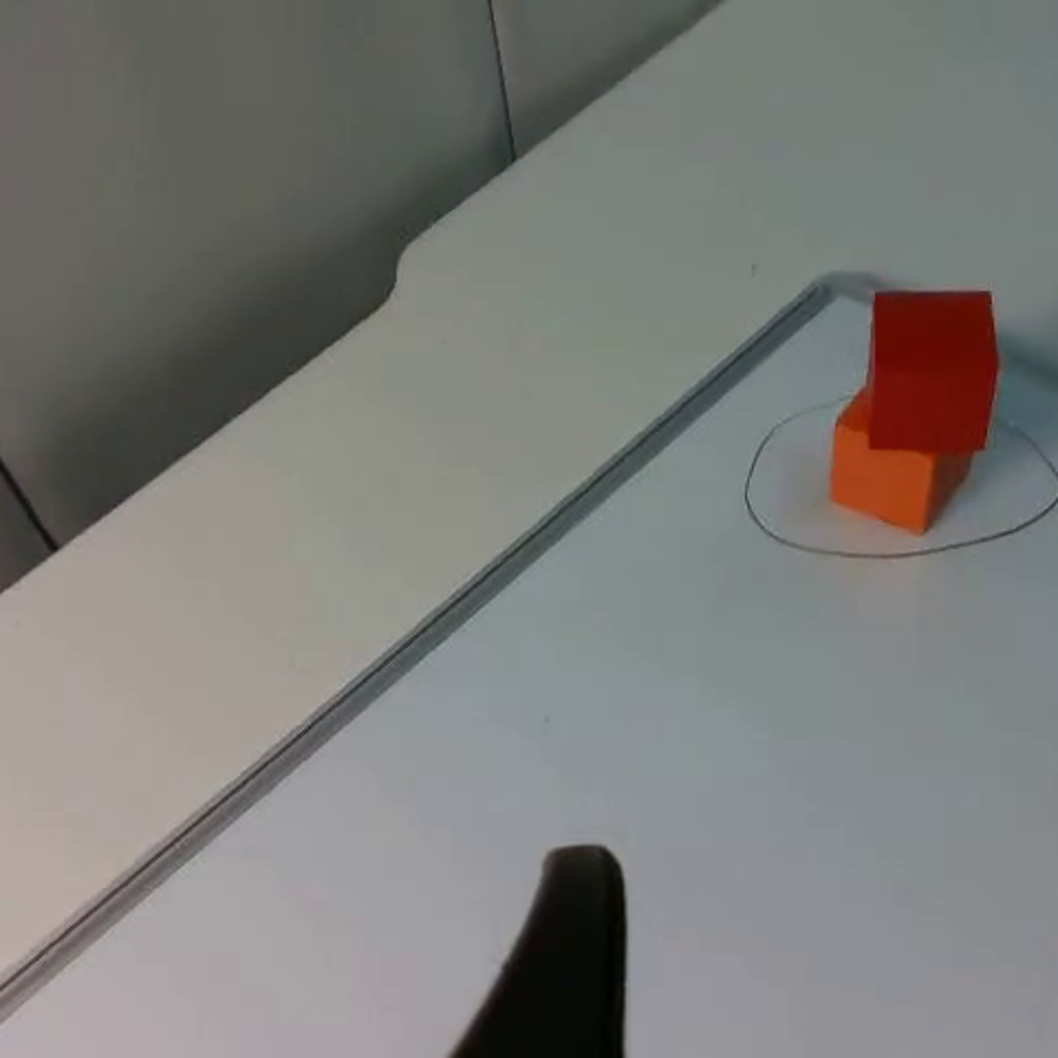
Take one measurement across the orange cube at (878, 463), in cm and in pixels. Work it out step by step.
True size ≈ 6.2 cm
Opposite edges: (834, 437), (947, 503)
Size in the image = √((947 - 834)² + (503 - 437)²) = 131 px
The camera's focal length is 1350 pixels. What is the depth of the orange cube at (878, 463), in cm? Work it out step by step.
Depth = focal length × true size / size in the image = 1350 × 6.2 / 131 = 63.9 cm
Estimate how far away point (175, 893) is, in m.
0.570
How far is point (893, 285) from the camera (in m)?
0.771
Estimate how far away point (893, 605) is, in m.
0.620
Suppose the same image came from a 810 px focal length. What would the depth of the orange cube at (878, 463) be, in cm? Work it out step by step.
Depth = focal length × true size / size in the image = 810 × 6.2 / 131 = 38.3 cm
